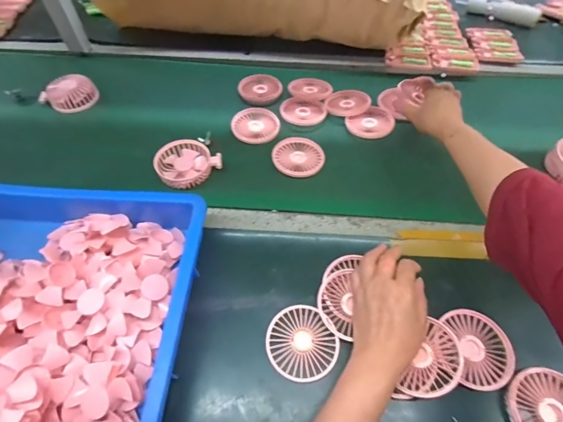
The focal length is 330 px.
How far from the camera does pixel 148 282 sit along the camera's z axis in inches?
15.96

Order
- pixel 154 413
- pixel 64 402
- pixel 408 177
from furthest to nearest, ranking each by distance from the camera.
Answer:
pixel 408 177 → pixel 64 402 → pixel 154 413

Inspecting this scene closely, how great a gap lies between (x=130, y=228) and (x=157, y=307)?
0.127 meters

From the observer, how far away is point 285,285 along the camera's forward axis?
1.509 ft

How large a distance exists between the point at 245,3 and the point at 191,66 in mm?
182

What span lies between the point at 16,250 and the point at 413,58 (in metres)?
0.831

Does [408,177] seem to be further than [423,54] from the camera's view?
No

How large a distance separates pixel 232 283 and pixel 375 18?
2.007 ft

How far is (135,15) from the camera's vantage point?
0.757 meters

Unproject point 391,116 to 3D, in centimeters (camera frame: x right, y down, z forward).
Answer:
(21.3, -18.3, 64.3)

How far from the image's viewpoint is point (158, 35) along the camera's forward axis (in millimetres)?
835

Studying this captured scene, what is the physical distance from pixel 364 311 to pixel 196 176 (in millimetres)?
335

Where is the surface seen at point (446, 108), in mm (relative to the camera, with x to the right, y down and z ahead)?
(255, -158, 515)

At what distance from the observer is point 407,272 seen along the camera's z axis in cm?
39.1

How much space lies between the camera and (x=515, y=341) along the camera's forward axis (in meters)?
0.413

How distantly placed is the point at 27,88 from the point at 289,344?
2.464 ft

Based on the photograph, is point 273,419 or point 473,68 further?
point 473,68

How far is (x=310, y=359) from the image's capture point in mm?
399

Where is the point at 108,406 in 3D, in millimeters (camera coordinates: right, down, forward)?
(-180, 204, 346)

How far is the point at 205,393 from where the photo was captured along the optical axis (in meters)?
0.392

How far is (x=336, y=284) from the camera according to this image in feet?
1.445

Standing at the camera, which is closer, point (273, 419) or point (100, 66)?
point (273, 419)

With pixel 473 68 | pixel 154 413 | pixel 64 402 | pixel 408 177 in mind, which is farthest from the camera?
pixel 473 68
